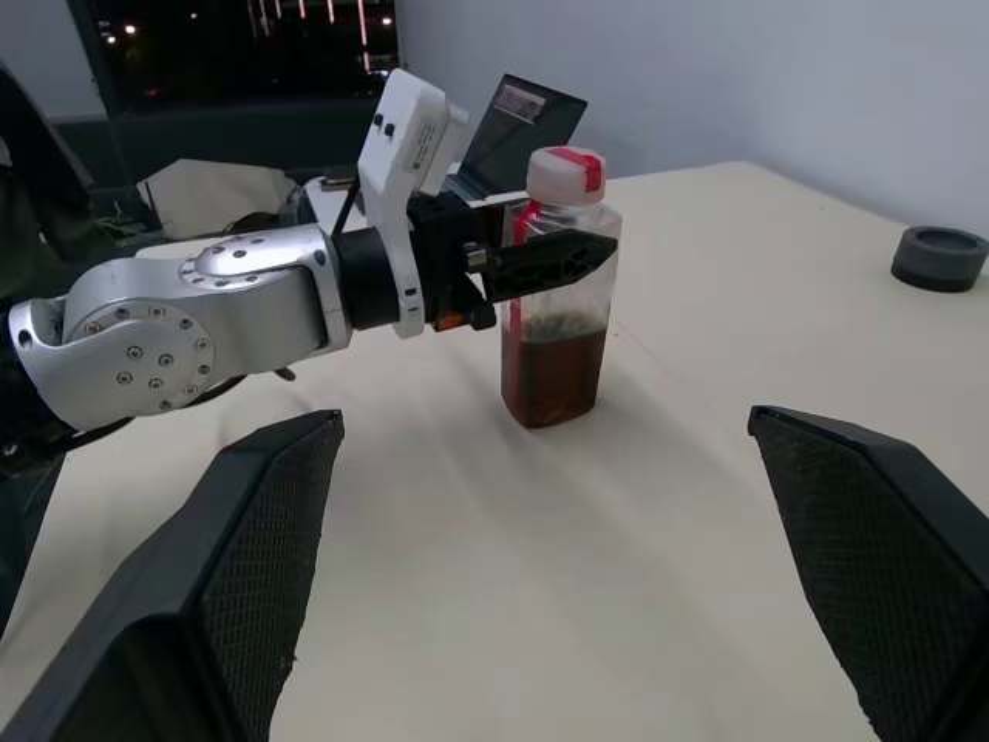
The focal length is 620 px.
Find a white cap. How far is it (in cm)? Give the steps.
Location: (564, 173)
Endpoints: (529, 176), (604, 176)
Apparent size = 604 - 529 = 75 px
True size: about 3.7 cm
Distance from the camera = focal length * true size / apparent size = 620 * 3.7 / 75 = 30.6 cm
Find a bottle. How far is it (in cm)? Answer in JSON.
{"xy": [553, 331], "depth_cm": 34.0}
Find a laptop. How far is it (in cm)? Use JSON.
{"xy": [530, 116], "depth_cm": 102.1}
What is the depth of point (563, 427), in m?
0.372
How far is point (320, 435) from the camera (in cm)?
9.0
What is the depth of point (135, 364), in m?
0.249
